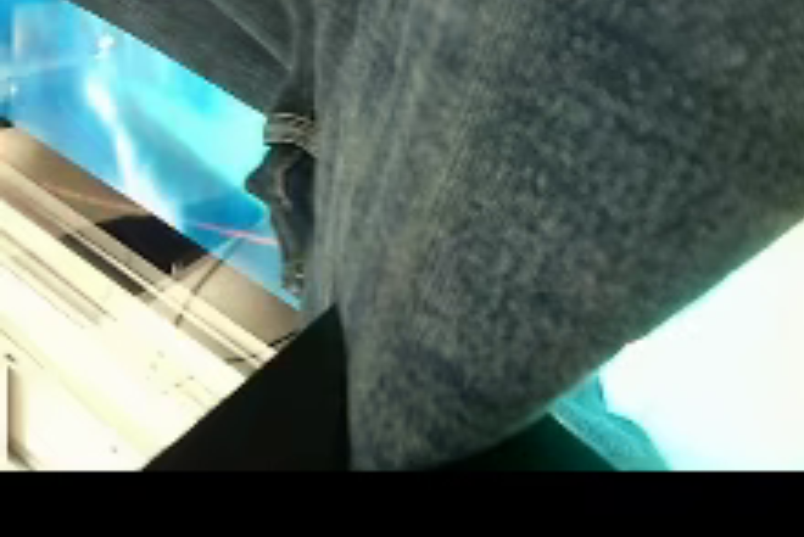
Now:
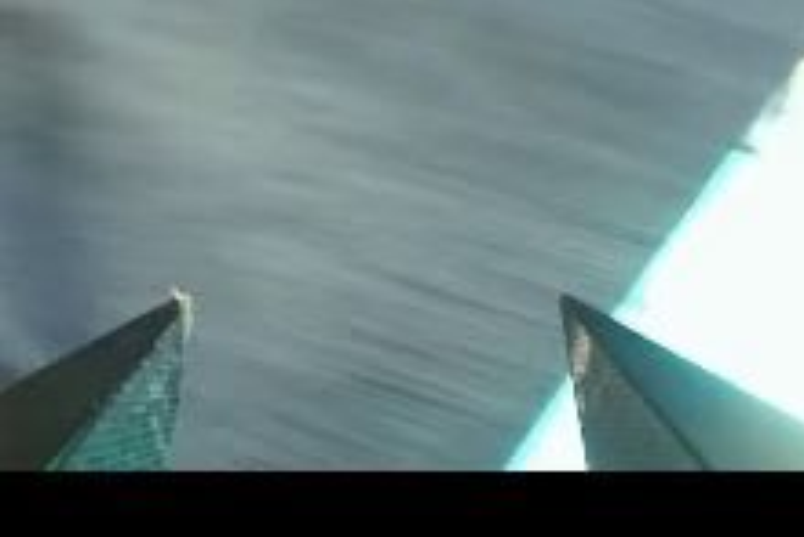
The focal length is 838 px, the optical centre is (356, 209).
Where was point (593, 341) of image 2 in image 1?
on the gripper
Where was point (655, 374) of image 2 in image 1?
on the gripper
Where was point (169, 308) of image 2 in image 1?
on the gripper
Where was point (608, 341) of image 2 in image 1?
on the gripper
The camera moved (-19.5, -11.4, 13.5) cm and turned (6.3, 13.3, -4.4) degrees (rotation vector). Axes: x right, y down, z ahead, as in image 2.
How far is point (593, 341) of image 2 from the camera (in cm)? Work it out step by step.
In image 1: it moves with the camera, so can't triangulate
Estimated depth ≈ 16.6 cm
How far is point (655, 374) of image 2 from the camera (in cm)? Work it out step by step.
In image 1: it moves with the camera, so can't triangulate
Estimated depth ≈ 14.9 cm
